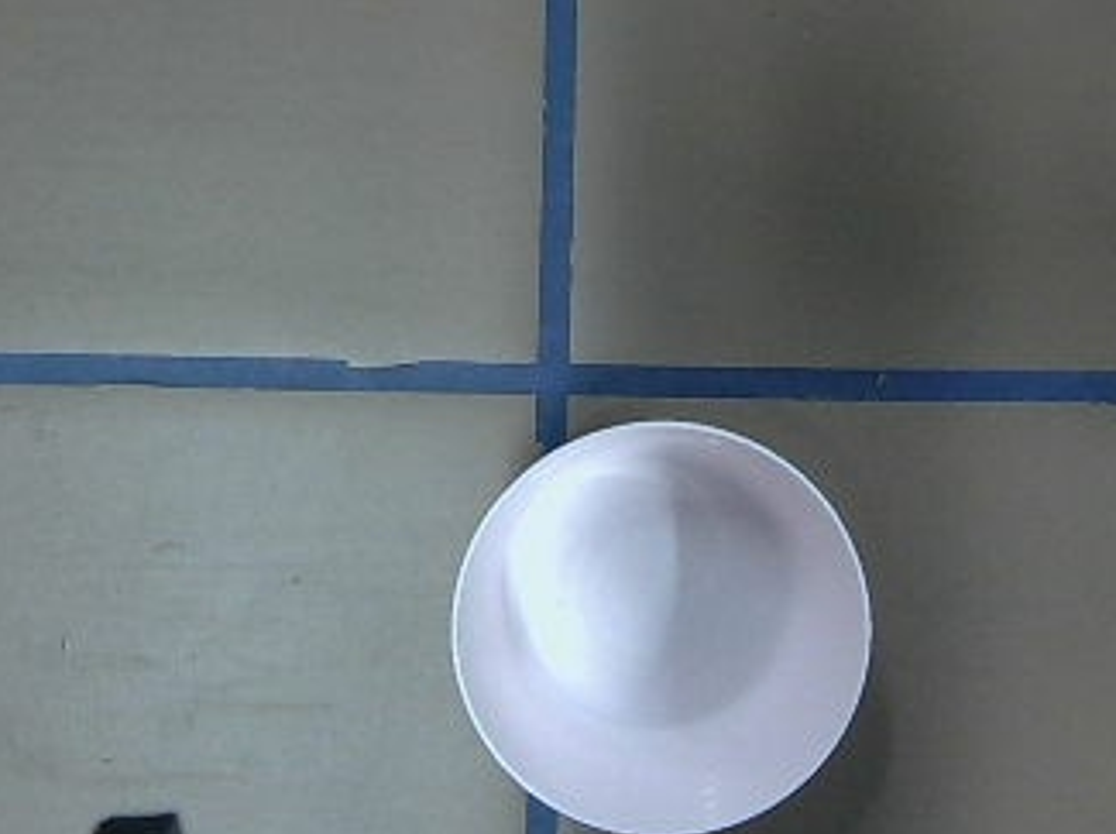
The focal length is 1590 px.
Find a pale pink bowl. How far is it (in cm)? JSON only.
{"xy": [661, 629], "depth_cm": 48.5}
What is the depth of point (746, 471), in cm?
46.1
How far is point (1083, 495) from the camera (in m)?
0.49
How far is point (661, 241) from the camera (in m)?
0.48
